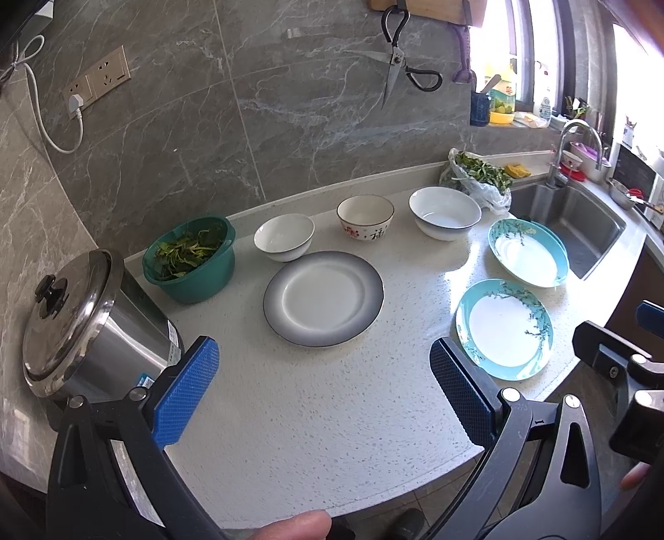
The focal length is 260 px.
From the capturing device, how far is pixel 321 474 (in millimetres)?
229

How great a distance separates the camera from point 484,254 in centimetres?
42.6

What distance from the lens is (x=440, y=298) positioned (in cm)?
38.0

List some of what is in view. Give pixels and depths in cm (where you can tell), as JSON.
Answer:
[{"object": "grey-rimmed plate", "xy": [324, 298], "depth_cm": 41.1}, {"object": "small white bowl", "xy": [284, 238], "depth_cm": 50.7}, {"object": "patterned bowl", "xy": [365, 217], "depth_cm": 54.2}, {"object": "large white bowl", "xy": [445, 213], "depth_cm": 52.4}, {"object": "counter", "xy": [291, 399], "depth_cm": 30.3}, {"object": "steel pot", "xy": [83, 328]}]

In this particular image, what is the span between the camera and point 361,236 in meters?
0.485

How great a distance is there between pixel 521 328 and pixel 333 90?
1.786 ft

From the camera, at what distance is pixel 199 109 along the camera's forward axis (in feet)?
1.160

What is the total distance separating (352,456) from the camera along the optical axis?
0.242 metres

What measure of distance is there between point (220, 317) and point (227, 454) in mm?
231

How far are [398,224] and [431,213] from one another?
9.2cm

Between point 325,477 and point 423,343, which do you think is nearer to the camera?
point 325,477

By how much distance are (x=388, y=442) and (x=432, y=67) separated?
715 millimetres

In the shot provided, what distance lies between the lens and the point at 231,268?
46.1 cm

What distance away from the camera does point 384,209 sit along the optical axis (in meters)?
0.515

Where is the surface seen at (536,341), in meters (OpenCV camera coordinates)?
(0.318, 0.103, 0.287)

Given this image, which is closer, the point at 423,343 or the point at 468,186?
the point at 423,343

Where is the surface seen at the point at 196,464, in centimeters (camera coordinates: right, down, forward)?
(-17.7, 25.2, 23.5)

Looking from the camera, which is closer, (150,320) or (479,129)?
(150,320)
